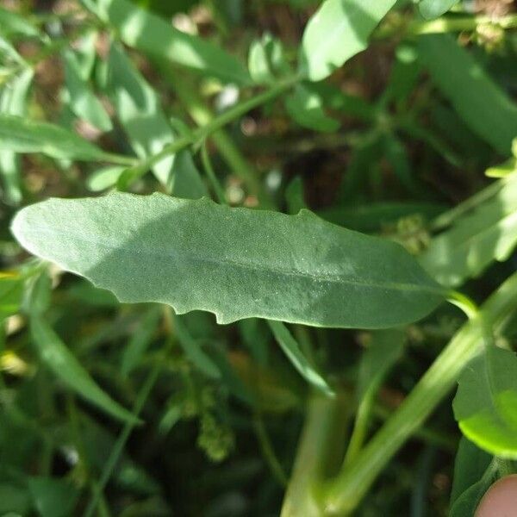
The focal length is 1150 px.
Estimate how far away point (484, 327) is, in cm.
13.6
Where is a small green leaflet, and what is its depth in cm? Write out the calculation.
Position in the image: (229, 261)
Opposite edges: (12, 227), (443, 295)
Apparent size = sqrt((443 - 12)^2 + (295 - 227)^2) = 436 px
Actual size: about 4.8 cm
Depth = focal length * actual size / apparent size = 1150 * 4.8 / 436 = 12.7 cm
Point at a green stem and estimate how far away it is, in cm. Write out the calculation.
Position in the image: (217, 134)
Opposite edges: (162, 60), (272, 205)
Apparent size = sqrt((272 - 162)^2 + (205 - 60)^2) = 182 px
Actual size: about 2.8 cm
Depth = focal length * actual size / apparent size = 1150 * 2.8 / 182 = 17.7 cm
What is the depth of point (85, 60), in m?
0.161
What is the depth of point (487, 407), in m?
0.124
